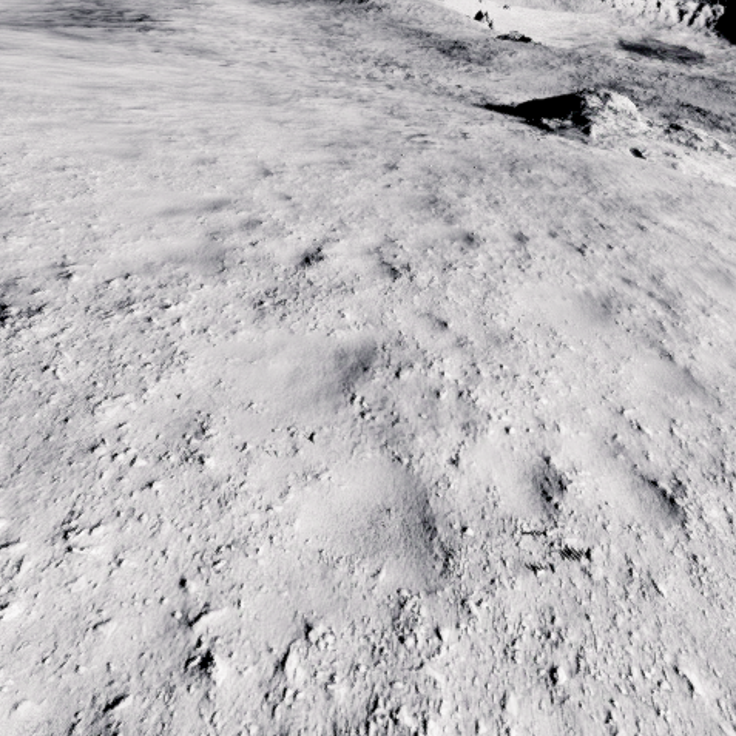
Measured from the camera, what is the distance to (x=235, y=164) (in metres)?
9.23

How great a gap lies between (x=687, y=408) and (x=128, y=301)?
19.4ft

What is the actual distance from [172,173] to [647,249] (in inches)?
352

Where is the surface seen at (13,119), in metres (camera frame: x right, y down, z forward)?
(-6.21, -4.41, 8.98)

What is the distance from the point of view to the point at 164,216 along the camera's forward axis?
6716mm

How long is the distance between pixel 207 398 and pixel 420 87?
1546 inches

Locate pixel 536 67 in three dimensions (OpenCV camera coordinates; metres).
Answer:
(19.67, -35.13, 54.20)

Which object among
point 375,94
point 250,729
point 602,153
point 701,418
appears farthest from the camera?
point 375,94

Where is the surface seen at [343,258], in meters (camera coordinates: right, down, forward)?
(-0.31, -1.49, 6.62)

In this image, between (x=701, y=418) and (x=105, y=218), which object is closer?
(x=701, y=418)

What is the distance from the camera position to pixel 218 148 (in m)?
9.88

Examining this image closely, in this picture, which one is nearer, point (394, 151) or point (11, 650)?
point (11, 650)

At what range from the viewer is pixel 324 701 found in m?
2.58

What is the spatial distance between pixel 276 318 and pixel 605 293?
499cm

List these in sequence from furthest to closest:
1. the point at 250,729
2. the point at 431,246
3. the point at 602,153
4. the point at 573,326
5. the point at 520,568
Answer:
the point at 602,153 > the point at 431,246 > the point at 573,326 > the point at 520,568 > the point at 250,729

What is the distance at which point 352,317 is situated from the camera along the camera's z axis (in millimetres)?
5415

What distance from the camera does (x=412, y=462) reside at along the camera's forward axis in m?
3.87

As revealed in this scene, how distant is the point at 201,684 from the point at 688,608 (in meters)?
3.09

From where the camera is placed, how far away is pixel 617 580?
133 inches

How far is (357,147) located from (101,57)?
1056 cm

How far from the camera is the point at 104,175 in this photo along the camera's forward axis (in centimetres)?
759

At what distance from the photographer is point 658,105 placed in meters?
39.5
